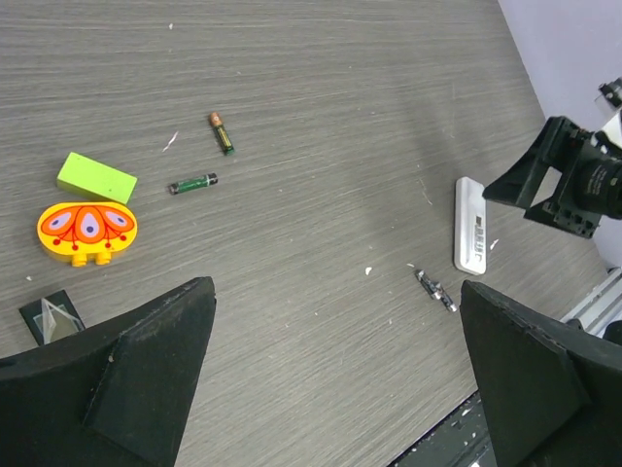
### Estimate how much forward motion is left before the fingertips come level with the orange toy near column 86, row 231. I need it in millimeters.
That'd be 116 millimeters.

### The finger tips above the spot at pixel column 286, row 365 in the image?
Yes.

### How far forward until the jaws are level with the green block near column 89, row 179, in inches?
Looks like 6.2 inches.

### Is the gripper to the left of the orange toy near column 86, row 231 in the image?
No

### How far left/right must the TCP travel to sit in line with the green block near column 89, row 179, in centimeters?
19.1 centimeters left or so.

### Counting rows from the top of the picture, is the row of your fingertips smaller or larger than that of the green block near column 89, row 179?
The row number is larger for the fingertips.

